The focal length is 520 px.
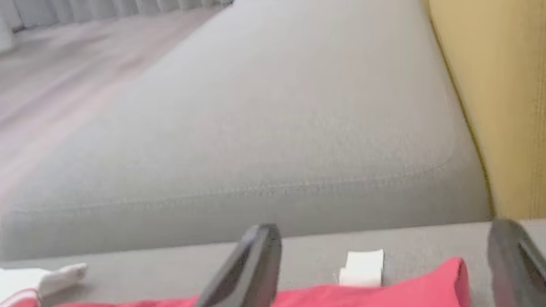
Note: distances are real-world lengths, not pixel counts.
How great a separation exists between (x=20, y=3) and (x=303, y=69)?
3.824 meters

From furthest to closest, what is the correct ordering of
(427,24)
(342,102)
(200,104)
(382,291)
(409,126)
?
(427,24) > (200,104) > (342,102) > (409,126) > (382,291)

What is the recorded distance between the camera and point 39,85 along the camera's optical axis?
100.13 inches

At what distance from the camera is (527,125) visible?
0.435 metres

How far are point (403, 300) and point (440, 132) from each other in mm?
336

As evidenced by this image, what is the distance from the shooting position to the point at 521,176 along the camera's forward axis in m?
0.461

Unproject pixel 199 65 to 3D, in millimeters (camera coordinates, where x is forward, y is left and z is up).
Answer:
(895, 114, 141)

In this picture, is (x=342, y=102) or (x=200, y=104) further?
(x=200, y=104)

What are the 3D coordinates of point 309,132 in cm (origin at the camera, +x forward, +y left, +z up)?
(59.4, -4.2, 2.3)

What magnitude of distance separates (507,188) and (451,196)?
5.8 cm

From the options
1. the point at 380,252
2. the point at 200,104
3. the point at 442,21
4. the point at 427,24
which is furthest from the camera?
the point at 427,24

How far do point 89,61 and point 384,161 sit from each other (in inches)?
99.59

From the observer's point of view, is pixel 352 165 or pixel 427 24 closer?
pixel 352 165

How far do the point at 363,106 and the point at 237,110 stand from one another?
15.7cm

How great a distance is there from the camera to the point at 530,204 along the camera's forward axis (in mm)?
458

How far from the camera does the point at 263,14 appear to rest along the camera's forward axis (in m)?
1.221

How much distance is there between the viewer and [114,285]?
1.242ft

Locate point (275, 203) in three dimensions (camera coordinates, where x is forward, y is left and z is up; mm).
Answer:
(542, -3, -52)

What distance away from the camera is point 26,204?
24.82 inches

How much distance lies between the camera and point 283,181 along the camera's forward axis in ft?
1.793

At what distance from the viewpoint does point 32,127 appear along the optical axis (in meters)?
2.012

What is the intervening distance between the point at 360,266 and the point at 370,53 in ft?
1.811

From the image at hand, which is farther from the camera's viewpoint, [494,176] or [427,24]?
[427,24]
